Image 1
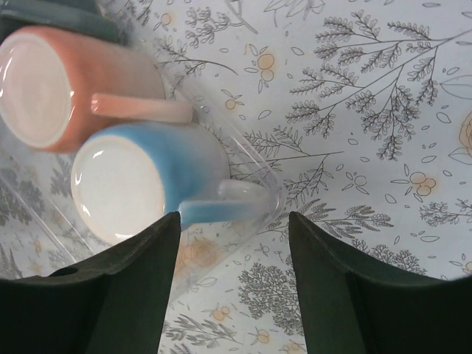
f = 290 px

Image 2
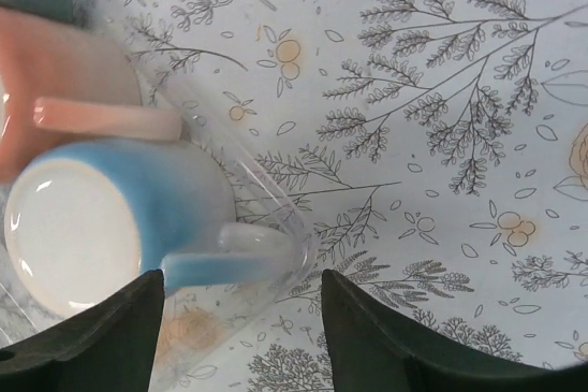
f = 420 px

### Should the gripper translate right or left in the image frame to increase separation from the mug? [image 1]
right

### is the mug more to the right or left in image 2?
left

